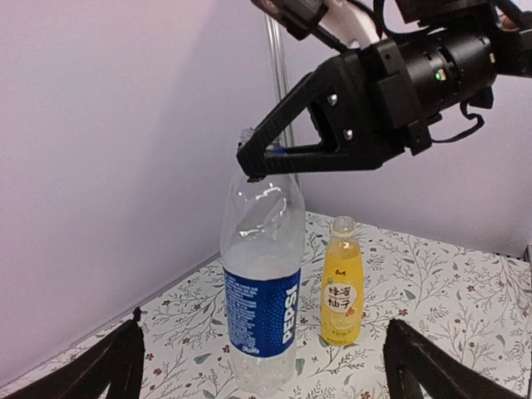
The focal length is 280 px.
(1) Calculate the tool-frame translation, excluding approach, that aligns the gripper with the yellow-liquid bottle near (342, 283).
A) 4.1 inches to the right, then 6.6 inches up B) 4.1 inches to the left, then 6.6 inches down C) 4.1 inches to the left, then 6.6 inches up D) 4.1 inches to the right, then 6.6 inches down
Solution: D
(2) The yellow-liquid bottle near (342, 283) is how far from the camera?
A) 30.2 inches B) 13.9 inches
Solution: B
